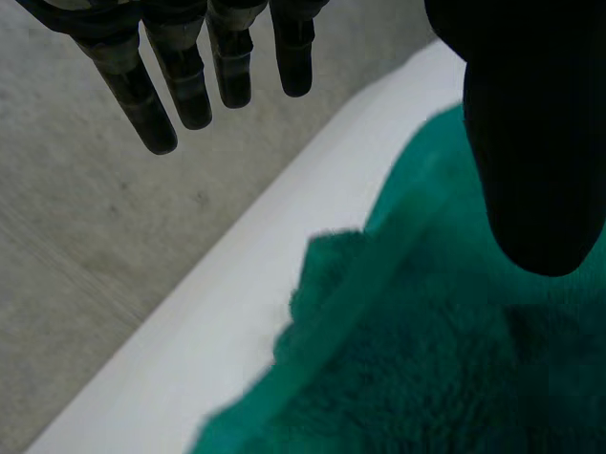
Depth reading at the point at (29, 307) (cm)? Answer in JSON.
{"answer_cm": 49.3}
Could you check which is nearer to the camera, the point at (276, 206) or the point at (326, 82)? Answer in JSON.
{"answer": "point at (276, 206)"}
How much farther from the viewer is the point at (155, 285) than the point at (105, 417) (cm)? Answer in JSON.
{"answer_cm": 21.6}
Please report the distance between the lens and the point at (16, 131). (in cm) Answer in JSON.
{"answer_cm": 50.8}
